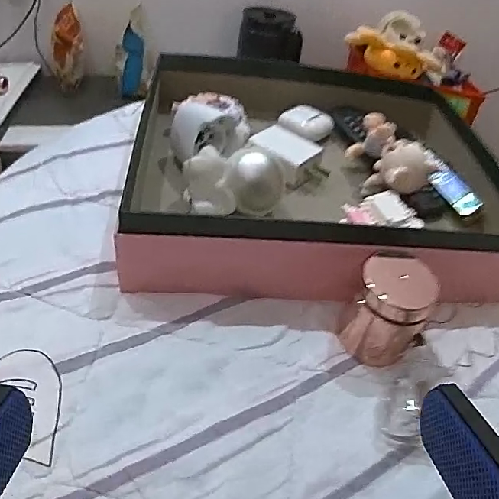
Operator: If one arm comes in from the left edge of the photo and another from the right, which arm is farther from the jar at <396, 303>, left or right?
Robot: Left.
Operator: With 12 o'clock as straight ahead, which is closer to the direction of the jar at <396, 303> for a viewer in front of the camera looking back at it: 3 o'clock or 9 o'clock?
Robot: 9 o'clock.
